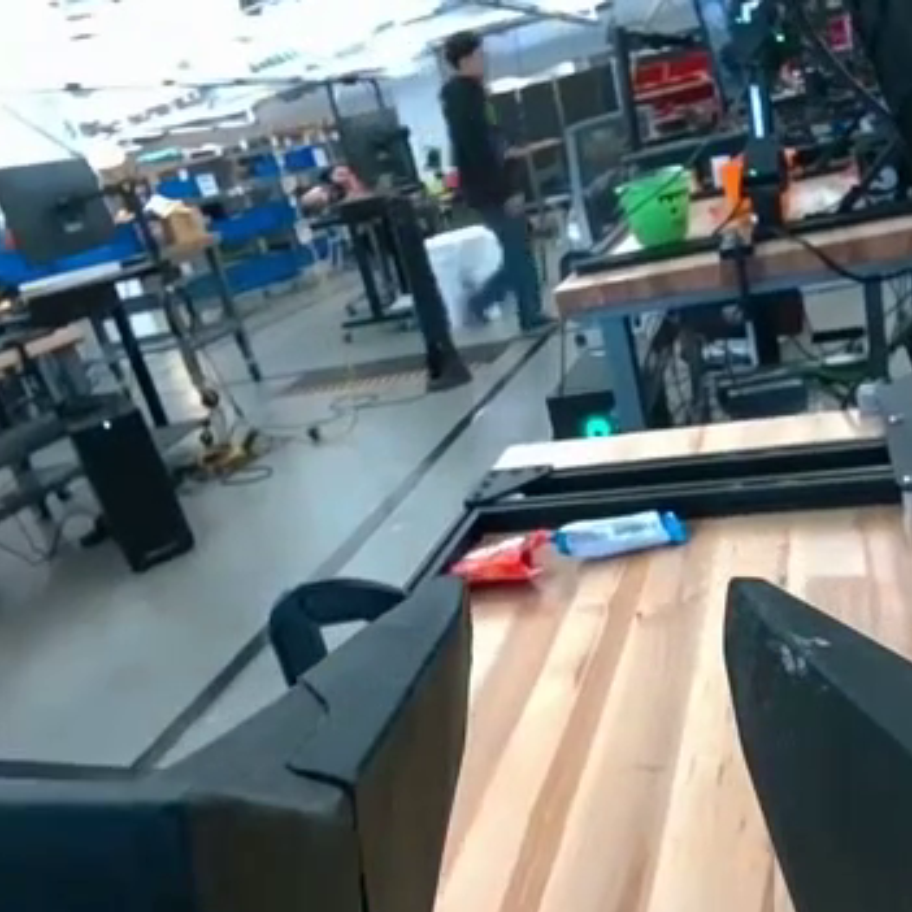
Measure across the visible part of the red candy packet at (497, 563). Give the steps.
Real size: about 6.0 cm
Endpoints: (453, 572), (537, 555)
Size in the image = sqrt((537 - 453)^2 + (572 - 555)^2) = 86 px
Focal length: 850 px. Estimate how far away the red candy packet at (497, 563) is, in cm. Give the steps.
Depth = focal length * real size / size in the image = 850 * 6.0 / 86 = 59.3 cm
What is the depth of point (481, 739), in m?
0.439
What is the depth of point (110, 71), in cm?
475.8
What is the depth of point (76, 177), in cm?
418.7
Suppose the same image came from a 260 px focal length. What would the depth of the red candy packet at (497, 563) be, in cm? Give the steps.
Depth = focal length * real size / size in the image = 260 * 6.0 / 86 = 18.1 cm
